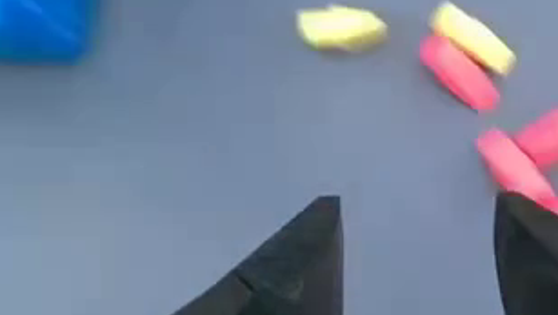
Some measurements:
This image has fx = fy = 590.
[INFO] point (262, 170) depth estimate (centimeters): 20
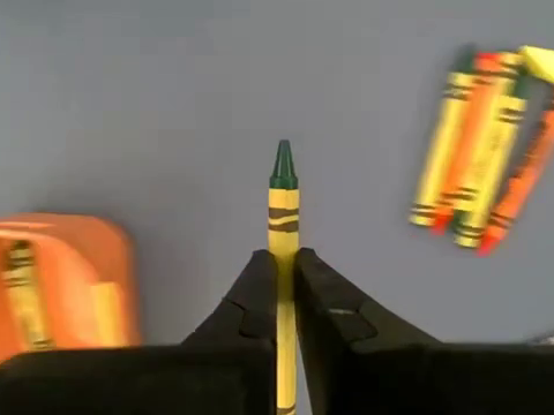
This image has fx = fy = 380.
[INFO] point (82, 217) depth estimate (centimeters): 22
